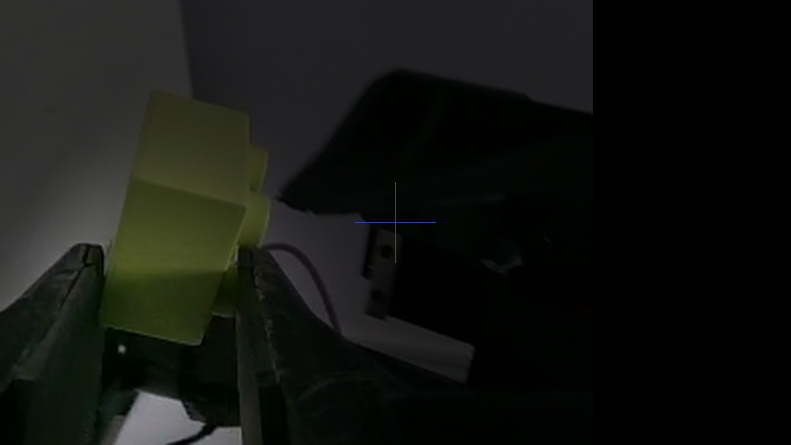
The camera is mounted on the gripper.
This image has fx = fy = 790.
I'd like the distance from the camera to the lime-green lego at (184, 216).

Approximately 12.5 cm

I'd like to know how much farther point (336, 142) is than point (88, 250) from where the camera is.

Approximately 10.3 cm

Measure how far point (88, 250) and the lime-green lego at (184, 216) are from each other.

Approximately 2.4 cm

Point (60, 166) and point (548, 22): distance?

Approximately 43.6 cm

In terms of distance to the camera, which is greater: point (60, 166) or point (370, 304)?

Point (60, 166)

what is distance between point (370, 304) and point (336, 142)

Approximately 9.8 cm

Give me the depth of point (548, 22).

Approximately 69.6 cm

